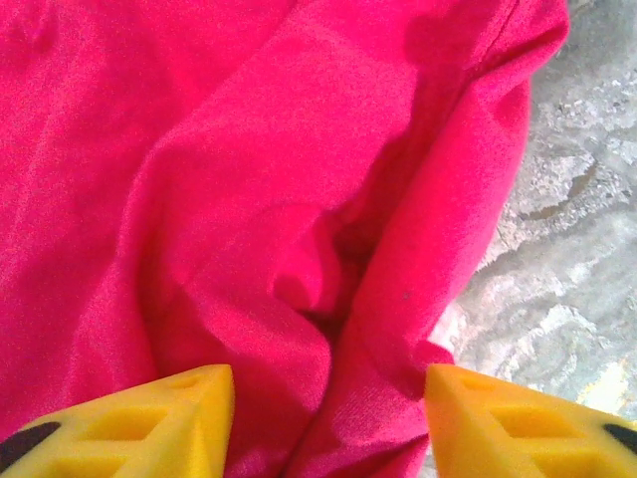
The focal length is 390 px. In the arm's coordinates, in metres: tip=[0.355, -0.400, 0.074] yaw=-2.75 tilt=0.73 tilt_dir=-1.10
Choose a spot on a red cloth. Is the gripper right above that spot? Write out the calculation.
Red cloth: pixel (257, 186)
Where the gripper would land: (328, 386)
Offset right in the picture: about -0.018 m
Offset up in the picture: about 0.050 m
Picture right, in the arm's axes = (cos(yaw), sin(yaw)) = (cos(-2.75), sin(-2.75)) = (-0.924, -0.382)
Picture up, in the arm's axes = (-sin(yaw), cos(yaw)) = (0.382, -0.924)
Move = offset right * picture right + offset up * picture up = -0.018 * (-0.924, -0.382) + 0.050 * (0.382, -0.924) = (0.036, -0.039) m
Goal = tip + move = (0.355, -0.400) + (0.036, -0.039) = (0.391, -0.439) m
Distance to move = sqrt(0.036^2 + (-0.039)^2) = 0.053 m
Lined up (within 0.02 m)? 0.053 >= 0.02, so no
